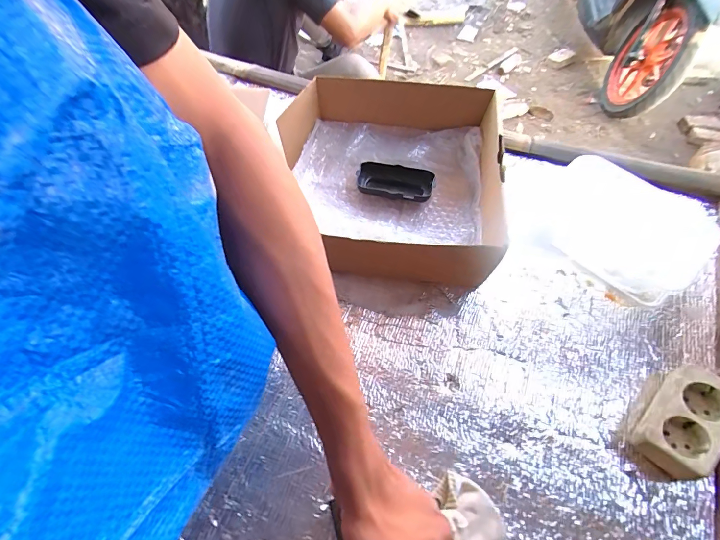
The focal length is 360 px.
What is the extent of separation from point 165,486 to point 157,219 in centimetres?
13.7

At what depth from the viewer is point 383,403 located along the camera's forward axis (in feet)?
1.340

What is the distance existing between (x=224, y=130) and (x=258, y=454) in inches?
13.10

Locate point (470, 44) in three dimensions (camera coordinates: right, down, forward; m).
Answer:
(0.655, -1.336, 2.120)

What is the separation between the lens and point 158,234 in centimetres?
13.9

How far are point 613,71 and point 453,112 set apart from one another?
5.641ft

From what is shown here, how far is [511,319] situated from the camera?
452 mm

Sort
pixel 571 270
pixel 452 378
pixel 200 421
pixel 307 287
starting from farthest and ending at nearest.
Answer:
pixel 571 270
pixel 452 378
pixel 307 287
pixel 200 421

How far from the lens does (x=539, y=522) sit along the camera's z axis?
1.168ft

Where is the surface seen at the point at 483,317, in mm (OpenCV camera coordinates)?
(156, 61, 453)

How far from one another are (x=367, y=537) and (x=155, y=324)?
0.645ft

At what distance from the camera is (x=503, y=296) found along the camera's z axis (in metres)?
0.462

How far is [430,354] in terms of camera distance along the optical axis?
0.431 metres

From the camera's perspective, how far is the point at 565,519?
356mm

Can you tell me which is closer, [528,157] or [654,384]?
[654,384]

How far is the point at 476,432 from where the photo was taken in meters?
0.394

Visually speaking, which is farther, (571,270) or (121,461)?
(571,270)

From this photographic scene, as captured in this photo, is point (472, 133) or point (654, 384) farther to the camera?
point (472, 133)

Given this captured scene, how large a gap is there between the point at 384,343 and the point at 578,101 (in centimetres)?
189.7

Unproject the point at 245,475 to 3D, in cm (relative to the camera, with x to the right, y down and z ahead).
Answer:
(-12.1, 21.7, 37.9)

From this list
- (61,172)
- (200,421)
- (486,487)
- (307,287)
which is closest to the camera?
(61,172)

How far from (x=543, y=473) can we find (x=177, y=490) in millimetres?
358

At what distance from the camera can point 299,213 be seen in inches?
9.69
